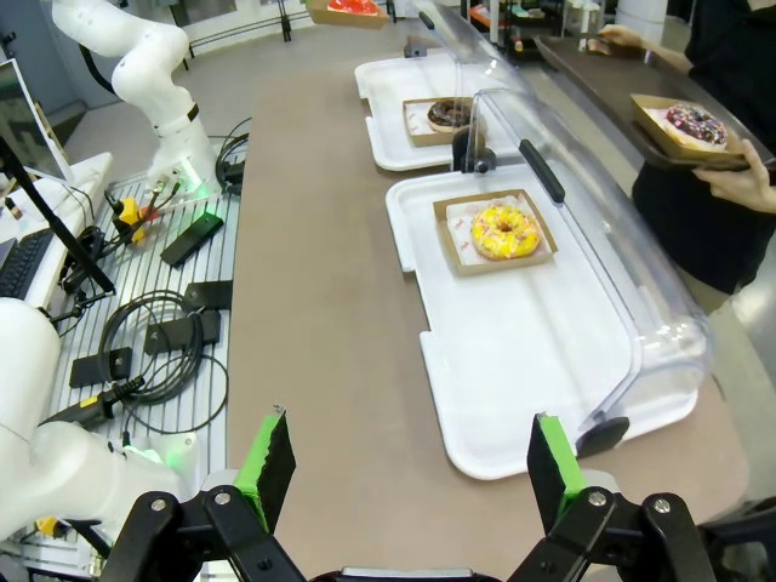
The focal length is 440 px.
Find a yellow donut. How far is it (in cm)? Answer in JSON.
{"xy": [505, 233], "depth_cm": 57.5}
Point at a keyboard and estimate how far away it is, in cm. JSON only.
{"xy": [20, 255], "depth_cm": 83.7}
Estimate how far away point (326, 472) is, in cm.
44.4
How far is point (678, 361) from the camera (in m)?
0.306
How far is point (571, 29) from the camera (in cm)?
287.5
